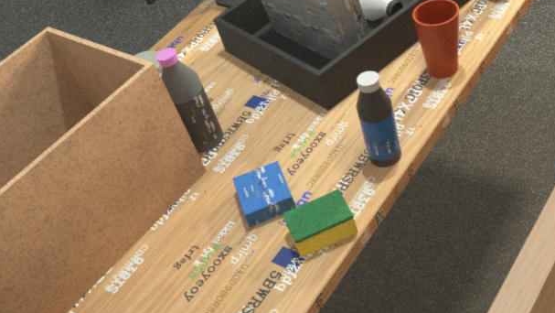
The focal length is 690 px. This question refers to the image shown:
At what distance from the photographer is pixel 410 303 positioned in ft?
5.233

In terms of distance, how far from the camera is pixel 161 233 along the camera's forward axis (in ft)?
3.390

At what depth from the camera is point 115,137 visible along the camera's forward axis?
0.944 meters

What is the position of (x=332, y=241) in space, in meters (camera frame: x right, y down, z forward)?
(0.074, 0.114, 0.929)

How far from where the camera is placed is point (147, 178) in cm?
101.2

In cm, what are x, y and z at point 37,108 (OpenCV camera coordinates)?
(-38.7, -7.8, 113.0)

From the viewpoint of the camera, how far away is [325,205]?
936 millimetres

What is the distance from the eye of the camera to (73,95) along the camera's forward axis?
1174 mm

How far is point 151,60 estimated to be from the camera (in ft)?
3.741

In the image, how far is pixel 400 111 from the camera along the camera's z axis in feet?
3.549

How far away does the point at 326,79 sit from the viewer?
1091 mm

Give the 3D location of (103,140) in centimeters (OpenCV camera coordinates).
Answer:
(-23.1, -2.1, 93.0)
